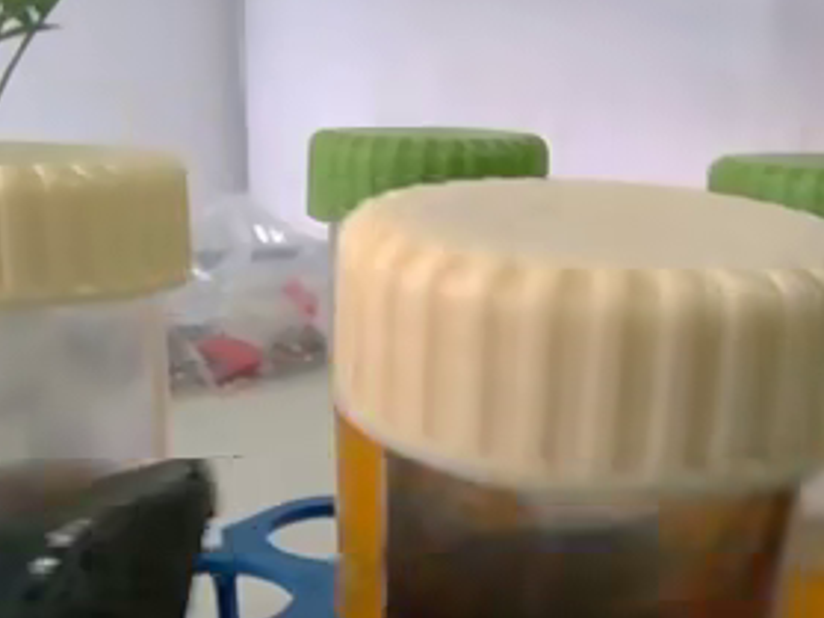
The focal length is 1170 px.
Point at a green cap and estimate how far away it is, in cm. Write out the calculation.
Pixel: (355, 167)
Edge pixels: (308, 174), (544, 174)
Span in pixels = 544 - 308 = 236 px
Real span ≈ 3.2 cm
Distance from the camera = focal length * real span / span in pixels = 1170 * 3.2 / 236 = 15.9 cm
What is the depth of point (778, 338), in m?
0.06
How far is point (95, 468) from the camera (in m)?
0.11
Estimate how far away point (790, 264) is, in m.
0.07
